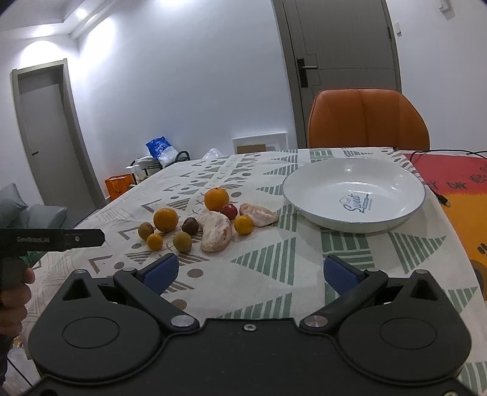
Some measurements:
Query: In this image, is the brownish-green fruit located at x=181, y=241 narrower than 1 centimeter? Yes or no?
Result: no
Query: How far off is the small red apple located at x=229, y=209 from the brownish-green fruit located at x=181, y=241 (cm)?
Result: Around 8.8 centimeters.
